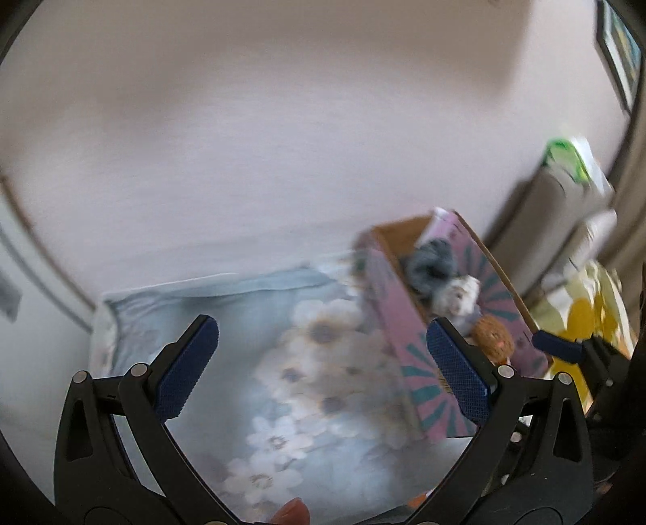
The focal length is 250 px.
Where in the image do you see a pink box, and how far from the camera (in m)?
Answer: (388,311), 0.36 m
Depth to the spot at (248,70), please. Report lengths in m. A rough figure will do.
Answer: 0.20
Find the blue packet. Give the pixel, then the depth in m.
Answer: Blue packet not found
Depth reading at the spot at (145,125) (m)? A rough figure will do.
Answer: 0.20
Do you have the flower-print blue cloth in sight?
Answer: Yes
